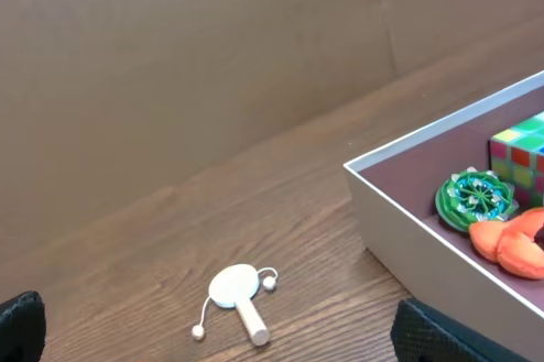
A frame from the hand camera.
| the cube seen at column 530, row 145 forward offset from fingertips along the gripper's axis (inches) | 7.5 |
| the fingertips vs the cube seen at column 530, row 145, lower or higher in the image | lower |
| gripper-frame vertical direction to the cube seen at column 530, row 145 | down |
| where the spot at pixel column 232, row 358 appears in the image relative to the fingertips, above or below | below |
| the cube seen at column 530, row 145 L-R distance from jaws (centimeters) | right by 23.9 |
